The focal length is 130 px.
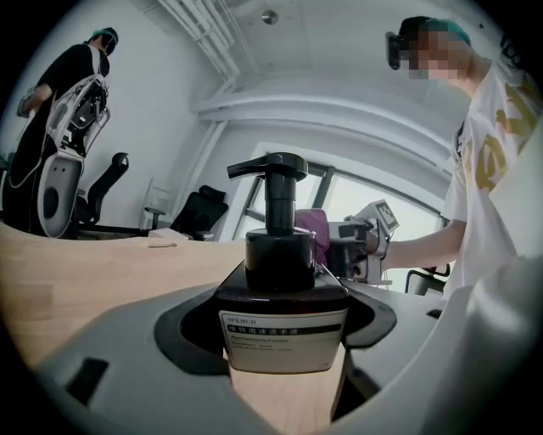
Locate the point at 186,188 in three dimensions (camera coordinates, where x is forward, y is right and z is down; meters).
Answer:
(1.492, -1.196, -0.398)

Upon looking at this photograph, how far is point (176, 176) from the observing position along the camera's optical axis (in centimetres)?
158.5

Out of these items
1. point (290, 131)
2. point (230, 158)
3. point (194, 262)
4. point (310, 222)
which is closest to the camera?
point (310, 222)

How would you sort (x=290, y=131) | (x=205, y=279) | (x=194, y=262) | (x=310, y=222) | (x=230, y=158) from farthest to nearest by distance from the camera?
(x=230, y=158) → (x=290, y=131) → (x=194, y=262) → (x=205, y=279) → (x=310, y=222)

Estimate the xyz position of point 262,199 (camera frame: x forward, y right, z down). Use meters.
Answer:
(1.706, -0.176, -0.252)

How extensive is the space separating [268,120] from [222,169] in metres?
0.847

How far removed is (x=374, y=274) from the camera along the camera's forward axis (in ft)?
0.577

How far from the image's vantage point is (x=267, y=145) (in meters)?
1.480

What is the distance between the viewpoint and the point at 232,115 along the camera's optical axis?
1.282 meters

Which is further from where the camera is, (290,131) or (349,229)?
(290,131)

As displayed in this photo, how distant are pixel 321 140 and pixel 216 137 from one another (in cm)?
135.6

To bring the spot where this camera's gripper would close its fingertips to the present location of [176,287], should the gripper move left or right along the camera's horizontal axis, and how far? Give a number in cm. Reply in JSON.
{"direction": "left", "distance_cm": 23.7}

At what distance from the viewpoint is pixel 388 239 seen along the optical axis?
0.178m

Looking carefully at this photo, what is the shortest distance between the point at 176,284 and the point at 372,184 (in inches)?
69.97

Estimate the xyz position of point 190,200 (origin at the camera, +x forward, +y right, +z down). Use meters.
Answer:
(1.327, -0.991, -0.198)

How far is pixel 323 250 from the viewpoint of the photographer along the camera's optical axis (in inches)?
7.19

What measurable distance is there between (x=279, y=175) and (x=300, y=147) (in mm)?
1396

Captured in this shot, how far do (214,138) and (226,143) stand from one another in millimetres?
183

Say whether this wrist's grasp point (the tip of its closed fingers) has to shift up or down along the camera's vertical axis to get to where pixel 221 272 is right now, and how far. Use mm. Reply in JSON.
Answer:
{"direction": "down", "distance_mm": 125}

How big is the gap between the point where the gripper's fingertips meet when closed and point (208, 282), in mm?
303

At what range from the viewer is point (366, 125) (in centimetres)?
78.2

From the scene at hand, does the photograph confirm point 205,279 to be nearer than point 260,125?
Yes

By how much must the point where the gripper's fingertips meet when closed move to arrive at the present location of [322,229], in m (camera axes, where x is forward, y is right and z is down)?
(0.071, 0.061, -0.036)

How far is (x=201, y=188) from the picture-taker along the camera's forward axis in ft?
4.616

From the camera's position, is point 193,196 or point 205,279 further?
point 193,196

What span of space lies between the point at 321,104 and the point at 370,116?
17.48 inches

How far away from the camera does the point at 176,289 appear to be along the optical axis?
22.5cm
